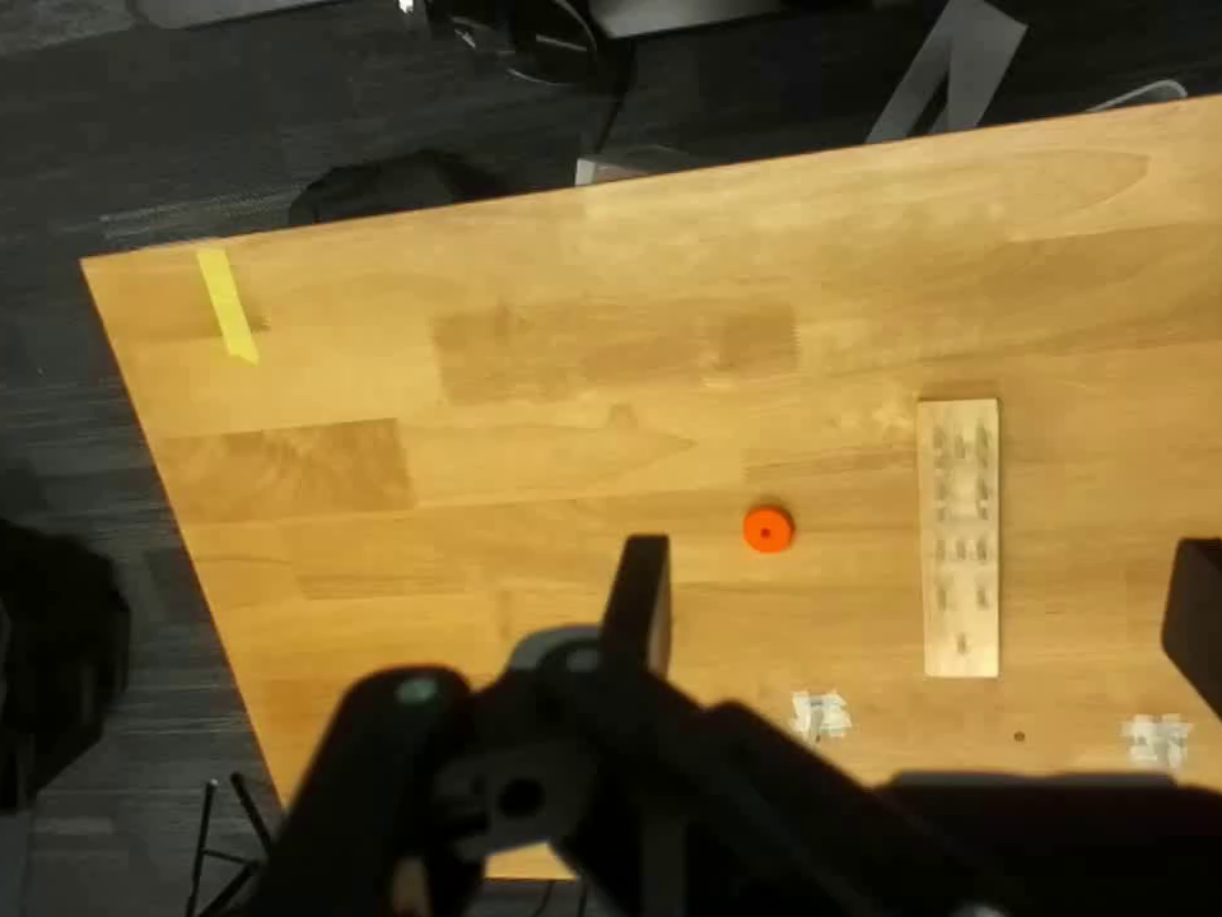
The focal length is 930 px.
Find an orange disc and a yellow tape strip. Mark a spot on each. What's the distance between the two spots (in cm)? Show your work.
Orange disc: pixel (770, 530), depth ≈ 68.6 cm
Yellow tape strip: pixel (210, 256), depth ≈ 70.5 cm
Difference across the image ≈ 46.9 cm
Depth difference = 70.5 - 68.6 = 1.9 cm
Distance = √(difference across the image² + depth difference²) = √(46.9² + 1.9²) = 46.9 cm
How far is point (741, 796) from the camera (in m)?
0.085
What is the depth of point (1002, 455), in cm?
64.5
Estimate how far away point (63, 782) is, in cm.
214.3
